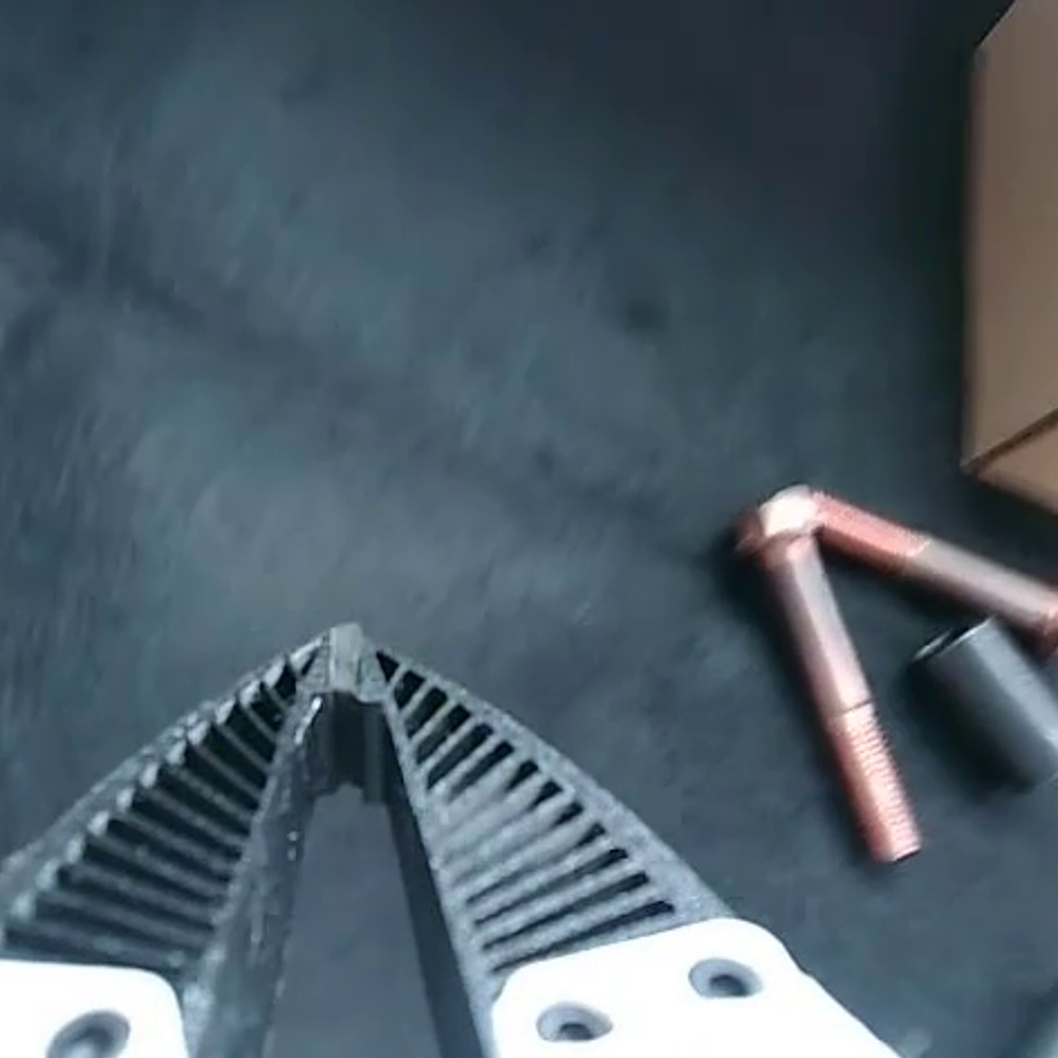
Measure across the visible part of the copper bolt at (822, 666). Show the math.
Physical span ≈ 7.2 cm
Opposite edges: (770, 500), (883, 861)
Span in pixels = √((883 - 770)² + (861 - 500)²) = 378 px
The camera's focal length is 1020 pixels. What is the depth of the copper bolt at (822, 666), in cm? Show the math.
Depth = focal length × physical span / span in pixels = 1020 × 7.2 / 378 = 19.4 cm
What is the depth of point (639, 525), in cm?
21.1
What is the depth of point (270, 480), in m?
0.189
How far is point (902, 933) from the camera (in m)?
0.191
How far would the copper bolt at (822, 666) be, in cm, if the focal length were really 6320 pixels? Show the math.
Depth = focal length × physical span / span in pixels = 6320 × 7.2 / 378 = 120.4 cm
